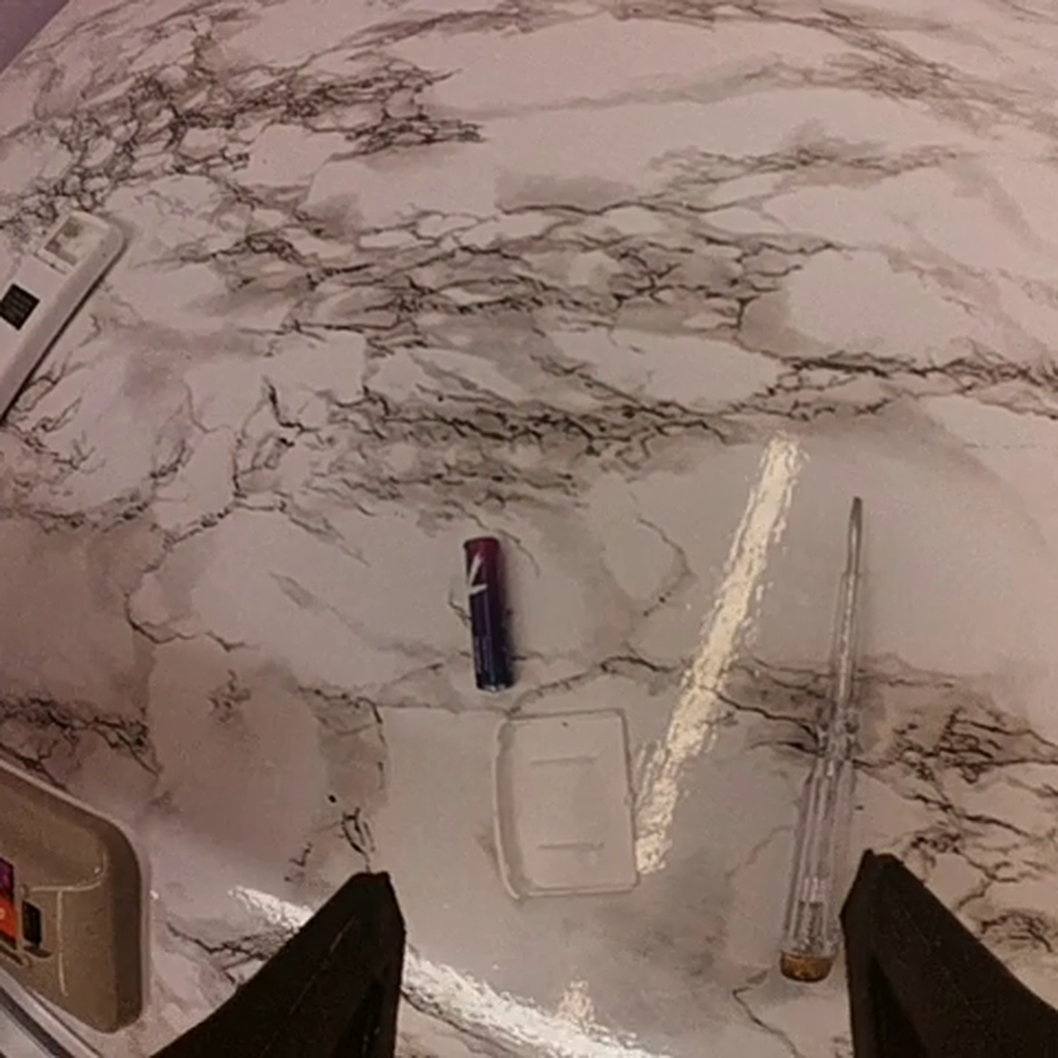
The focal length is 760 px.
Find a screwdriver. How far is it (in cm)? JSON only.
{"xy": [823, 772], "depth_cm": 19.0}
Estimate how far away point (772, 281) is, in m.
0.244
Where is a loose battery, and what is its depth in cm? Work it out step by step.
Pixel: (488, 613)
Endpoints: (482, 536), (496, 688)
Size in the image = √((496 − 482)² + (688 − 536)²) = 153 px
True size ≈ 4.3 cm
Distance = focal length × true size / size in the image = 760 × 4.3 / 153 = 21.4 cm
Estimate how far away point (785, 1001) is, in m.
0.170
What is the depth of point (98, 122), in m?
0.354
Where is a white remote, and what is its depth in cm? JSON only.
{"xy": [25, 320], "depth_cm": 27.3}
